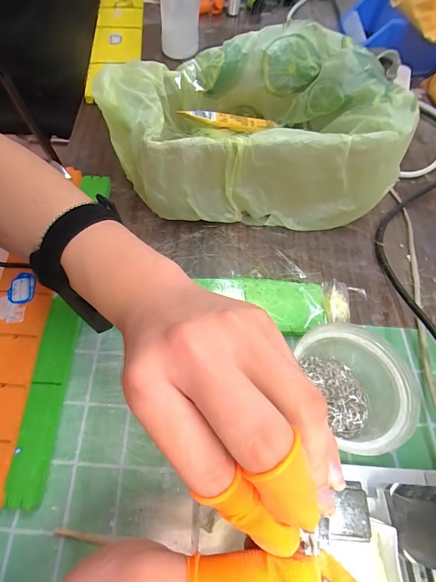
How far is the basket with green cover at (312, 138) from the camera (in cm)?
38.6
